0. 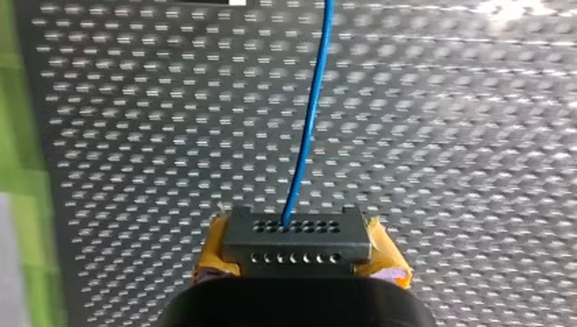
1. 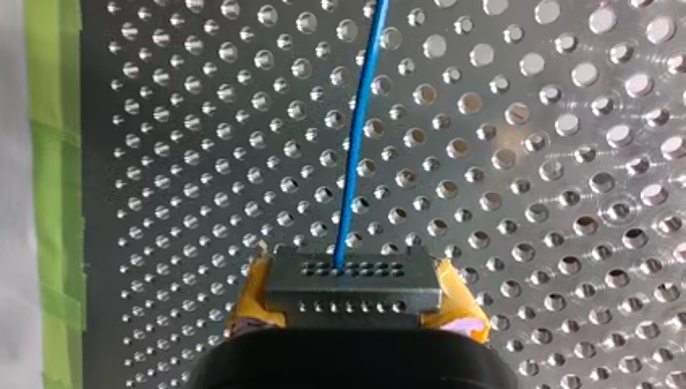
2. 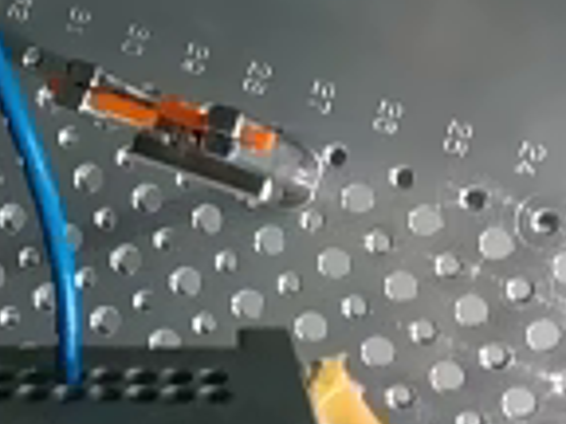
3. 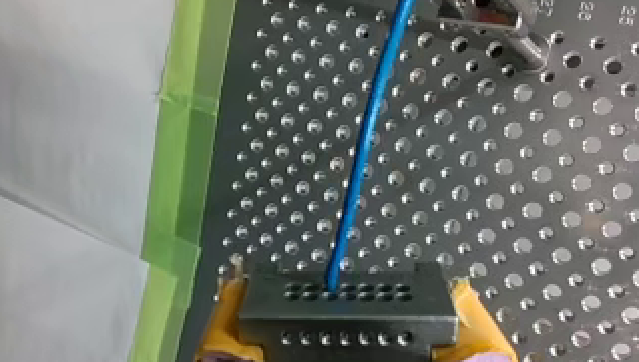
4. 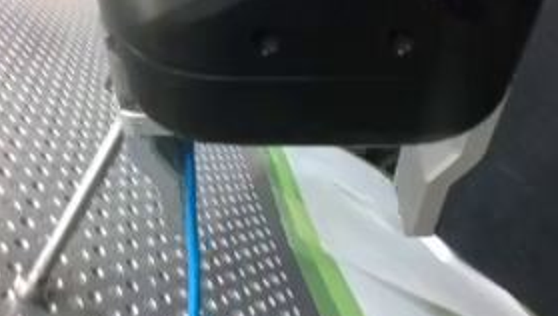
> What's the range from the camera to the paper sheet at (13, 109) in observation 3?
Its depth is about 51.6 cm.
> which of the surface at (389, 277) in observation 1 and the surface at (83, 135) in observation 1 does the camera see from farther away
The surface at (83, 135) in observation 1 is further away.
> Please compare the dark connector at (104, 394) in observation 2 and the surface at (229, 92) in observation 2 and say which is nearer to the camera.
That would be the dark connector at (104, 394) in observation 2.
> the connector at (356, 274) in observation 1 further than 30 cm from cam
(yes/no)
No
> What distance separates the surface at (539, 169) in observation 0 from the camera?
That's 32.8 cm.
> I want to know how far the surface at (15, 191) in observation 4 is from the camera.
Around 33.2 cm.
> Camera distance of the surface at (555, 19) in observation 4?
I'd say 85.0 cm.
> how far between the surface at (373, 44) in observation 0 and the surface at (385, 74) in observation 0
Roughly 2.4 cm in a straight line.
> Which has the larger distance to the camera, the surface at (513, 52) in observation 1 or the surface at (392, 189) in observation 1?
It would be the surface at (392, 189) in observation 1.
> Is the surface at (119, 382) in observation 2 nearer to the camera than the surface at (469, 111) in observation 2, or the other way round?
The surface at (119, 382) in observation 2.
